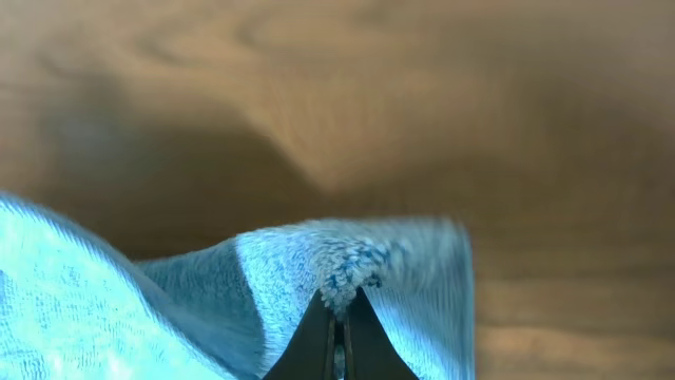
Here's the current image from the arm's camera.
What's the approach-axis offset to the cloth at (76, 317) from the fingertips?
7.1 cm
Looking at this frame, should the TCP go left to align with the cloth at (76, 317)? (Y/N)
Y
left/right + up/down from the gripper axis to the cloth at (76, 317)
left by 14.6 cm, down by 7.4 cm
